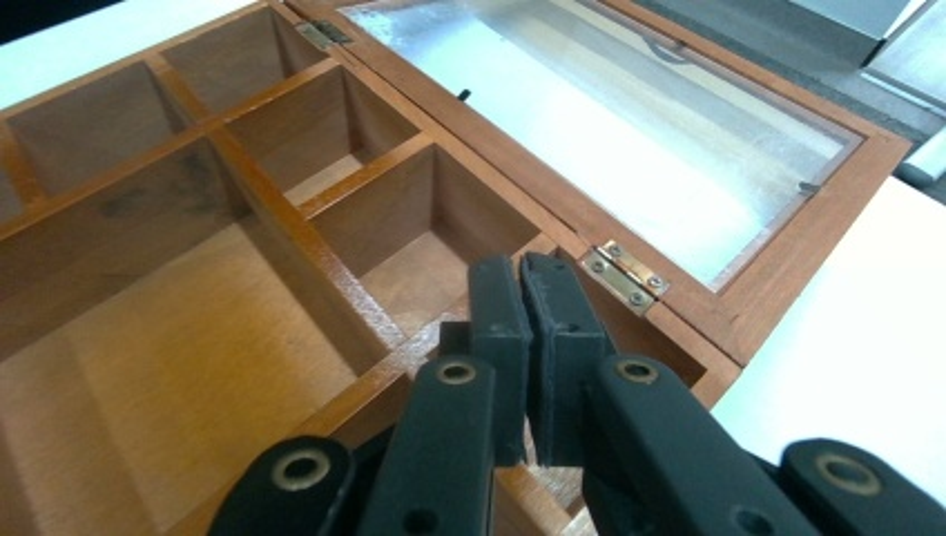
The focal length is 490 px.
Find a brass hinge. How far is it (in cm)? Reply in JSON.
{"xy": [621, 273], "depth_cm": 15.1}
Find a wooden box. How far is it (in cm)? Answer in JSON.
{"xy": [262, 193], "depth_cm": 16.8}
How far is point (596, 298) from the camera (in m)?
0.154
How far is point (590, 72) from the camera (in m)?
0.283
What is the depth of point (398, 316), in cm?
19.8
